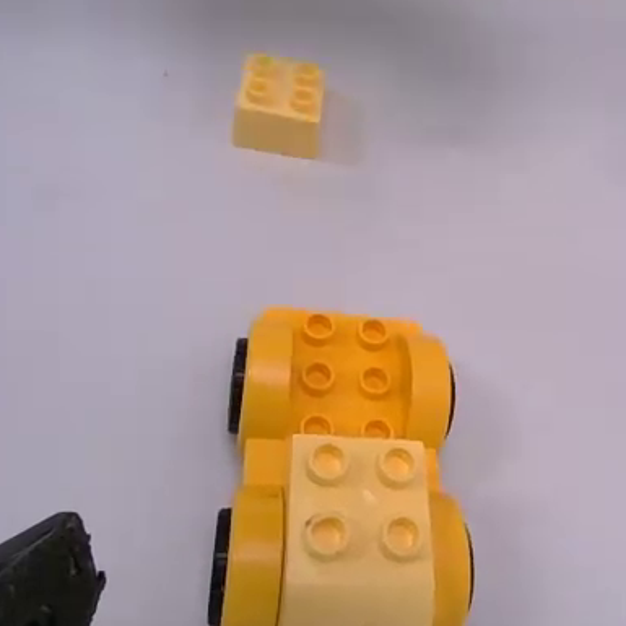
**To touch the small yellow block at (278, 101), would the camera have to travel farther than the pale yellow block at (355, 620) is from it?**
yes

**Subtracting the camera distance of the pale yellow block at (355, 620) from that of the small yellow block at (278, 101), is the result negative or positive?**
positive

